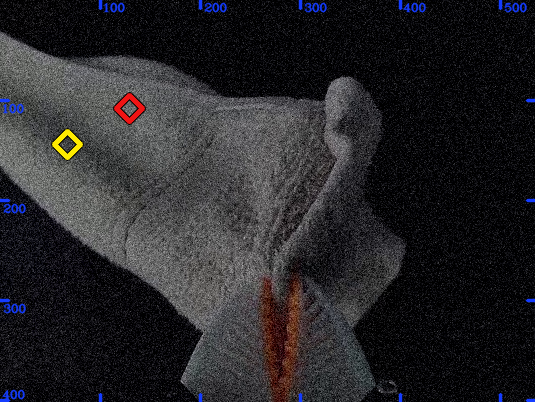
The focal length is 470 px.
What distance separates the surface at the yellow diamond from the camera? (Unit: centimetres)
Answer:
17.4 cm
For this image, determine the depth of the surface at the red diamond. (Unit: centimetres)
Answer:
17.3 cm
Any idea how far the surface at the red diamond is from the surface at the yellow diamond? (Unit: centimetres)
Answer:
3.2 cm
